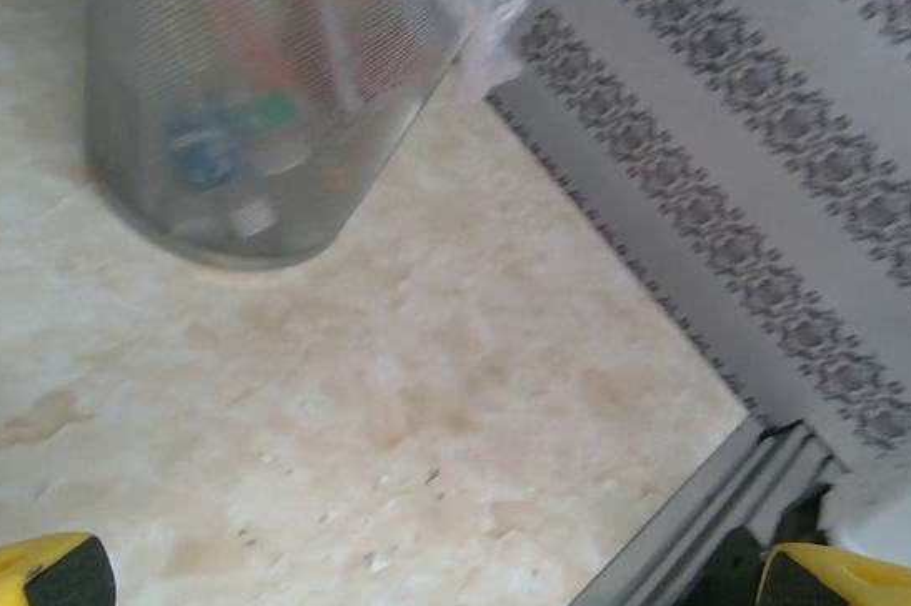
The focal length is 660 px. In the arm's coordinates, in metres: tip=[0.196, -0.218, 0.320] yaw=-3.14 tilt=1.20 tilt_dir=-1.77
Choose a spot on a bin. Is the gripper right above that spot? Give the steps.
Bin: pixel (265, 60)
Spot straight below the gripper: below the image
Error right in the image ≈ -0.045 m
Error up in the image ≈ 0.292 m
Image right, in the arm's axes = (cos(yaw), sin(yaw)) = (cos(-3.14), sin(-3.14)) = (-1.000, -0.002)
Image up, in the arm's axes = (-sin(yaw), cos(yaw)) = (0.002, -1.000)
Move = error right × image right + error up × image up = -0.045 × (-1.000, -0.002) + 0.292 × (0.002, -1.000) = (0.046, -0.292) m
Goal = tip + move = (0.196, -0.218) + (0.046, -0.292) = (0.242, -0.510) m
Distance to move = √(0.046² + (-0.292)²) = 0.296 m
Lined up (within 0.02 m)? 0.296 ≥ 0.02, so no
